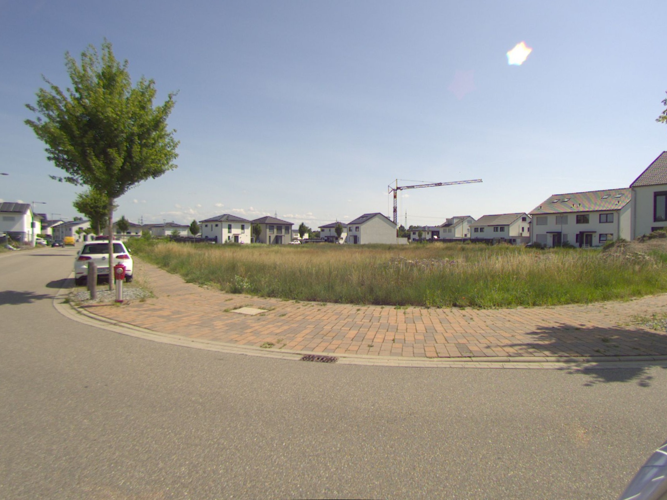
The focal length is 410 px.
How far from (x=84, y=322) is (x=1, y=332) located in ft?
4.11

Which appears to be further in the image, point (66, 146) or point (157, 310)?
point (66, 146)

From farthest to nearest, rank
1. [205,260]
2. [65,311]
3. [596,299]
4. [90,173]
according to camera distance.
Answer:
1. [205,260]
2. [90,173]
3. [596,299]
4. [65,311]

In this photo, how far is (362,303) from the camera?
9383 mm

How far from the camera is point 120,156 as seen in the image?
33.4ft

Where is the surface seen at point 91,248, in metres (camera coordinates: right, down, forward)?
(-8.05, -0.05, 13.84)

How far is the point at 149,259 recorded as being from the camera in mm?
26276

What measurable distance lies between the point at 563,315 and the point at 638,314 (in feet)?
5.24

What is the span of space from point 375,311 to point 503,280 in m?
4.16

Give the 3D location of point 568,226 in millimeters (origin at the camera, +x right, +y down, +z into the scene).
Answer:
(37171, -3580, 65129)

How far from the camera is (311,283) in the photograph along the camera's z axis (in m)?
11.1

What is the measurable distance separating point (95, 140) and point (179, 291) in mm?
4690

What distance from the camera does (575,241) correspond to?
210 feet

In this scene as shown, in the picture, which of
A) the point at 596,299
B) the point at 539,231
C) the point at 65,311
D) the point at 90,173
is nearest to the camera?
the point at 65,311

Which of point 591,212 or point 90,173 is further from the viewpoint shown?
point 591,212

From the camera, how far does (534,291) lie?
991 cm

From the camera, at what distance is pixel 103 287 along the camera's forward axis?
13043 millimetres

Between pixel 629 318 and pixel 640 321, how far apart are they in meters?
0.23

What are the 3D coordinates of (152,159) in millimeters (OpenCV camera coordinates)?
(-4954, -2390, 11368)

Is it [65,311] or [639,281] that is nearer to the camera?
[65,311]

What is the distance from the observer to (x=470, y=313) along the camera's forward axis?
27.4ft

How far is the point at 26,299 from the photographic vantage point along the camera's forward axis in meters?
10.7

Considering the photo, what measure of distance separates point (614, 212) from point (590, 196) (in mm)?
6253
